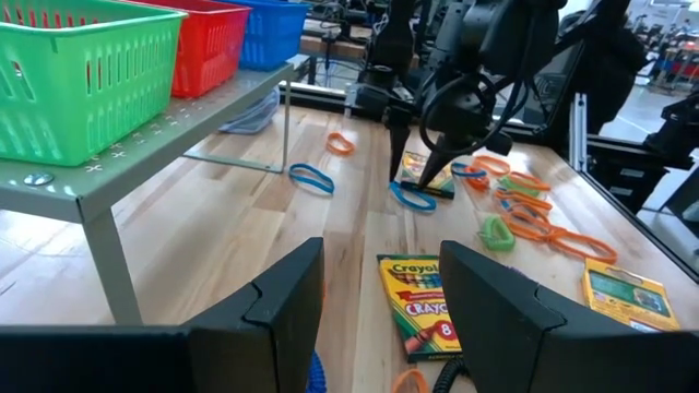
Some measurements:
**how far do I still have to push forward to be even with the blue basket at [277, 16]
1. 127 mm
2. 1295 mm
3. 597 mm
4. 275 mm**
4.

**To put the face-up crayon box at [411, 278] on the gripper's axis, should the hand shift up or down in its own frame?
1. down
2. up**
1.

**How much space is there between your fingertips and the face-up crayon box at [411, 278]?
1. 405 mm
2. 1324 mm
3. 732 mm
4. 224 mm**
4.

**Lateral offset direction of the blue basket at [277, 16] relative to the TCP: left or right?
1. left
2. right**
1.

